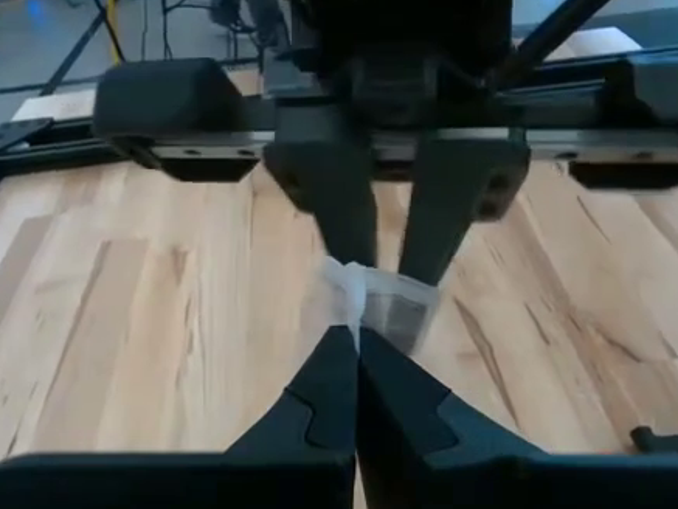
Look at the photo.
The surface at column 179, row 256 vs the surface at column 75, row 425: is the first one nearer the camera? Format: JSON
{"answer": false}
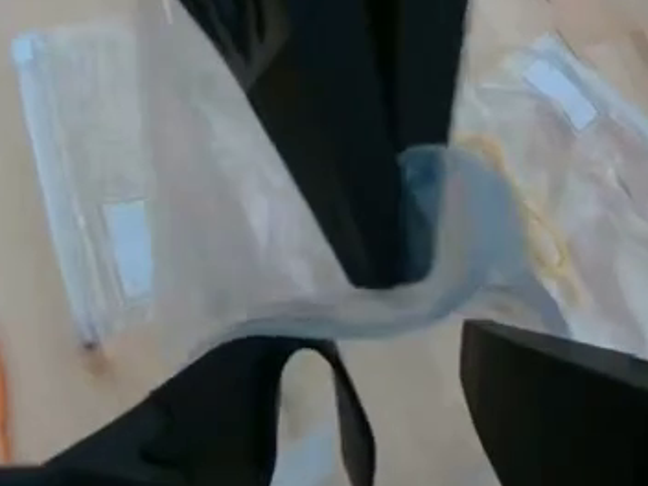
The surface at column 426, row 196 vs the surface at column 602, row 161: is the first one nearer the camera? Format: JSON
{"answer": true}
